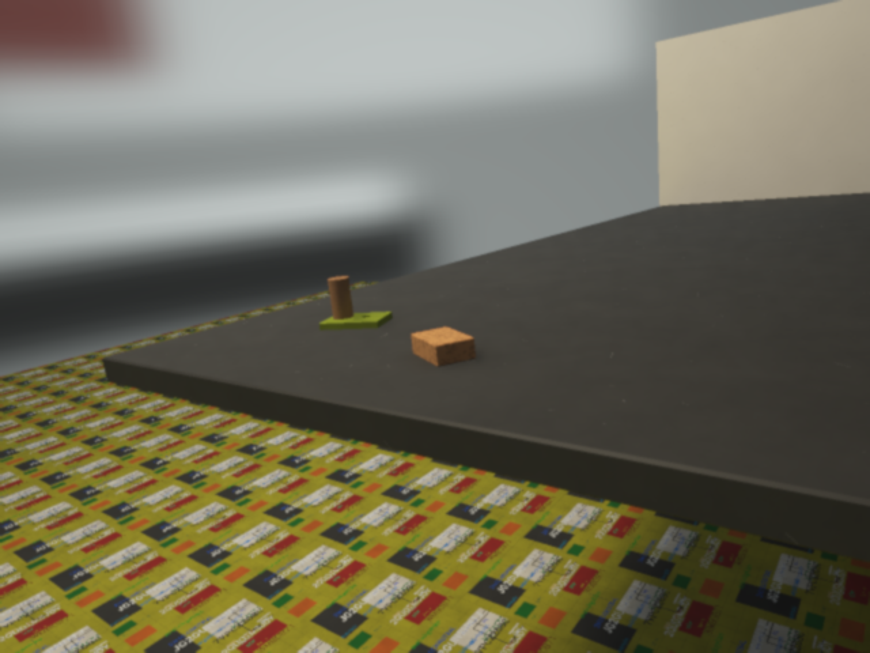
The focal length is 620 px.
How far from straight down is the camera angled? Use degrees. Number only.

77

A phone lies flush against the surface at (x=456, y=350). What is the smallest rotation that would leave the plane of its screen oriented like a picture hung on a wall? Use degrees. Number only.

1

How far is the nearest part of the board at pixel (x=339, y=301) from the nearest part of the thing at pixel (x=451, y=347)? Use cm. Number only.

13.1

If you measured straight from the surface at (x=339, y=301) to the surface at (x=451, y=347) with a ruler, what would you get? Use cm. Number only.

23.5

